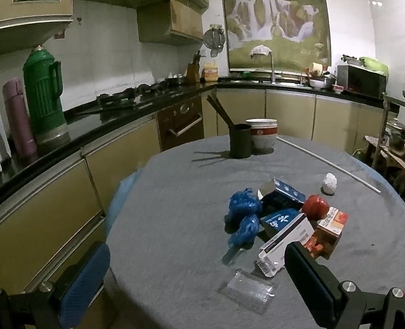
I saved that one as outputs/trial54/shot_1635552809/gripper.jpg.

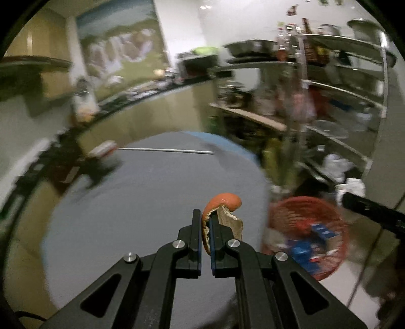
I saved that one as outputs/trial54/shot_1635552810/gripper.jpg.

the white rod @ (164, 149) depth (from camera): 643 millimetres
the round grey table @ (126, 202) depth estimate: 433 millimetres
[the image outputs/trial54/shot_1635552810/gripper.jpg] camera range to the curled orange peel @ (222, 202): 117 millimetres
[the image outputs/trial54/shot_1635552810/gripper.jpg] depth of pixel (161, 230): 333 millimetres
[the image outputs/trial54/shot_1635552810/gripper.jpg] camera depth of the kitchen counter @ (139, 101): 1379 millimetres
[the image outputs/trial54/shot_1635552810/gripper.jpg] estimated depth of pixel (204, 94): 1573 millimetres
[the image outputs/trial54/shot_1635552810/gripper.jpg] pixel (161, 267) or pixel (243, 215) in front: Pixel (161, 267)
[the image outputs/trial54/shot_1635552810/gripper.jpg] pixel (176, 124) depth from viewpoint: 1649 millimetres
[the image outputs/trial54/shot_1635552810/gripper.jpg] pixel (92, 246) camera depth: 314 millimetres
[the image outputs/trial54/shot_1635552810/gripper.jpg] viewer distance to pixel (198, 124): 1744 millimetres
